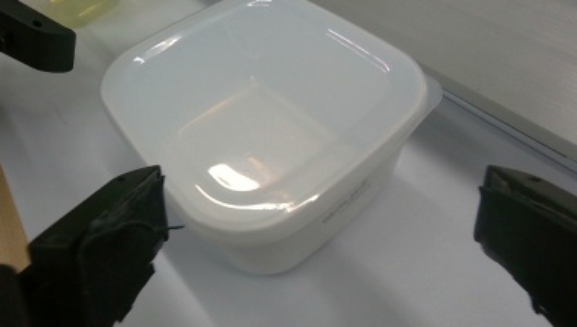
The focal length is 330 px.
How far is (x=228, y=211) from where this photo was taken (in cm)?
10.9

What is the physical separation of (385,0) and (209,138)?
0.198 meters

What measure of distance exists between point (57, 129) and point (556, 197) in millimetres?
269

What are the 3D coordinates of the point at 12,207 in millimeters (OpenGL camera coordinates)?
(-164, -26, -197)

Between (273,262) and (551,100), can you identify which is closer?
(273,262)

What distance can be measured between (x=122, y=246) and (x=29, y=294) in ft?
0.053

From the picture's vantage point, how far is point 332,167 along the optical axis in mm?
115

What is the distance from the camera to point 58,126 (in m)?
0.229

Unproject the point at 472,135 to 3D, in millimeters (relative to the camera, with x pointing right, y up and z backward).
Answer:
(109, 17, -194)

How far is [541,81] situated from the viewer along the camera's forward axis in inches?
7.59

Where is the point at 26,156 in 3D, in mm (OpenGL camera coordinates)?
(-170, 5, -215)

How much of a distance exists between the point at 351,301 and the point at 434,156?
0.094m

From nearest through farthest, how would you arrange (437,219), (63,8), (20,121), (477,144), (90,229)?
(90,229)
(437,219)
(477,144)
(20,121)
(63,8)

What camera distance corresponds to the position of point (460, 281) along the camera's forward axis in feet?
0.498

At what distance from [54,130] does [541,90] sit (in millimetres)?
310

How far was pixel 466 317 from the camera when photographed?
0.144m

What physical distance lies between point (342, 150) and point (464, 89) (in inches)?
4.81

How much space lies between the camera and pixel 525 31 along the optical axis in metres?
0.219

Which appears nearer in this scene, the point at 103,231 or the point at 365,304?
the point at 103,231

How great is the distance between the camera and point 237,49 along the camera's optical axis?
156mm

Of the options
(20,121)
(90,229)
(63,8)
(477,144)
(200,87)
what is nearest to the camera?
(90,229)

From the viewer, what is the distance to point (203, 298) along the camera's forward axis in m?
0.158

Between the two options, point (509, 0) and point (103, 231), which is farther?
point (509, 0)
